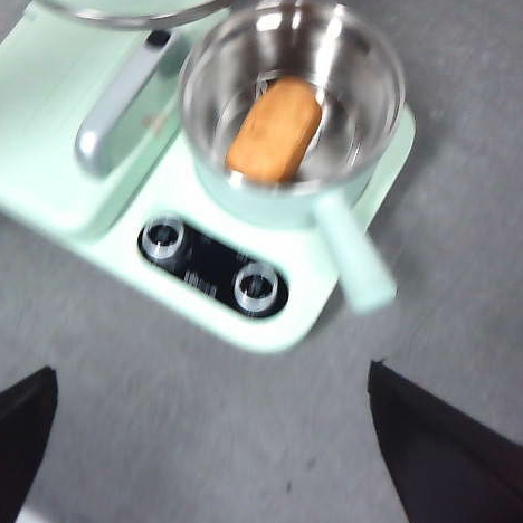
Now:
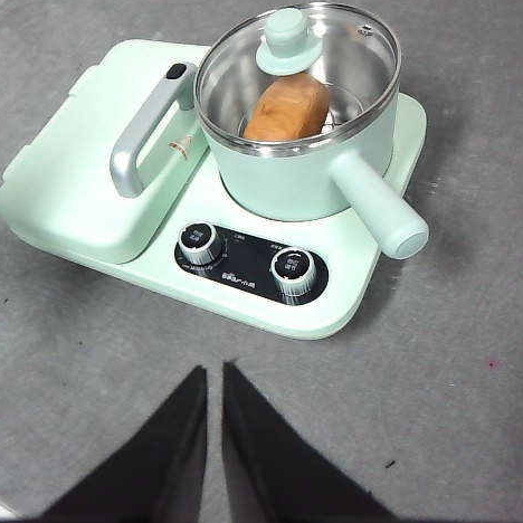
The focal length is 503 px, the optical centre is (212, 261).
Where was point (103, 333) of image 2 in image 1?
[54, 299]
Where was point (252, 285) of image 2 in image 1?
[212, 290]
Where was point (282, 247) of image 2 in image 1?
[247, 261]
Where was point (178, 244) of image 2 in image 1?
[142, 232]
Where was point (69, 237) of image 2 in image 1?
[25, 209]
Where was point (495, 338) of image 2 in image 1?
[424, 364]
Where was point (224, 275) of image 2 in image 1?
[186, 274]
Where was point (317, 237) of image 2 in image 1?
[283, 254]
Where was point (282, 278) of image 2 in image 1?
[244, 298]
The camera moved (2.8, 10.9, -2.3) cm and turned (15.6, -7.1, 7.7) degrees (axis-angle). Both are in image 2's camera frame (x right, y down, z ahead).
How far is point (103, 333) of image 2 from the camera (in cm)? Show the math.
Same point in image 1: (54, 299)
Lens distortion: small
Corrected for the turn = (54, 299) rotated by (-15.6, 7.1, -7.7) degrees = (129, 458)
Disparity in y = 458 − 333 = 125 px
Pixels from centre = 458 − 261 = 197 px
Depth = (focal length × move down − pixels from centre × move ahead) / disparity = (503 × 10.9 − 197 × (-2.3)) / 125 = (5482.7 − (-453.1)) / 125 = 5935.8 / 125 = 47.5 cm
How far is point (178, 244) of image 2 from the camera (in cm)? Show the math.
Same point in image 1: (142, 232)
Lens distortion: small
Corrected for the turn = (142, 232) rotated by (-15.6, 7.1, -7.7) degrees = (210, 376)
Disparity in y = 376 − 244 = 132 px
Pixels from centre = 376 − 261 = 115 px
Depth = (focal length × move down − pixels from centre × move ahead) / disparity = (503 × 10.9 − 115 × (-2.3)) / 132 = (5482.7 − (-264.5)) / 132 = 5747.2 / 132 = 43.5 cm
